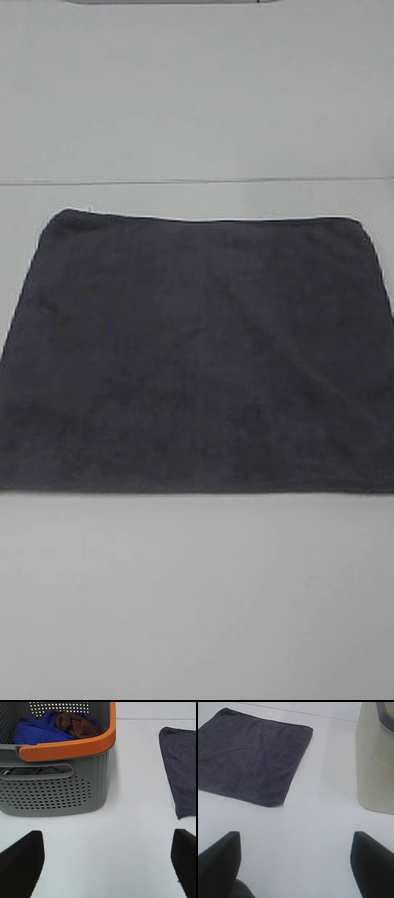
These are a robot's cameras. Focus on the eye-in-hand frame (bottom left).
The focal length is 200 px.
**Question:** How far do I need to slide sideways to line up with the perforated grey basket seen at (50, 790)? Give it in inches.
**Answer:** 3.8 in left

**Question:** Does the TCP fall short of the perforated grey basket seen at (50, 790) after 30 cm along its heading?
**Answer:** nope

